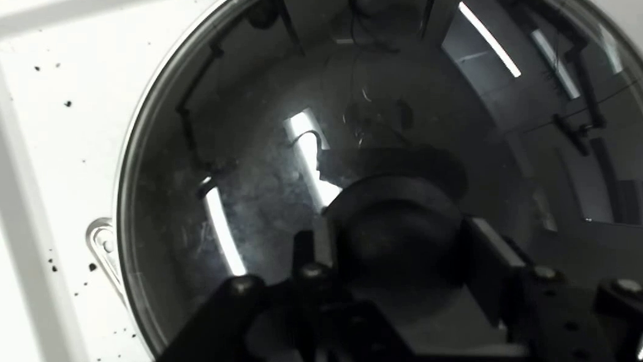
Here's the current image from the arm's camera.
Distance between the surface at (64,304) and the surface at (105,78) please
Give it in inches. -> ~7.0 inches
what is distance of the surface at (139,158) to the camera
Give it in inches. -> ~8.1 inches
Are the camera and the surface at (117,326) separated by more than 29 inches? -> no
